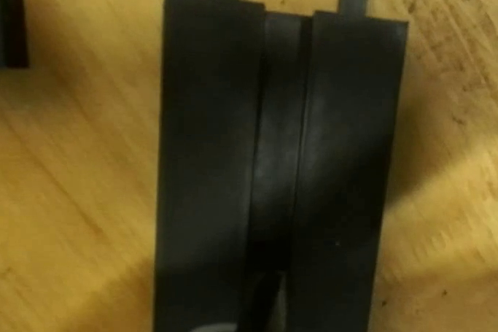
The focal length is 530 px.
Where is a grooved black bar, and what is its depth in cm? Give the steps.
Position in the image: (211, 61)
Edges: (202, 325), (215, 0)
Size in the image = √((215 - 202)² + (325 - 0)²) = 325 px
True size ≈ 9.4 cm
Depth = focal length × true size / size in the image = 530 × 9.4 / 325 = 15.3 cm
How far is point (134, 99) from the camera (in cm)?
15.4
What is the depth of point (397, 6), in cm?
15.5
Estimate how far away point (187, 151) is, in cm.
15.2
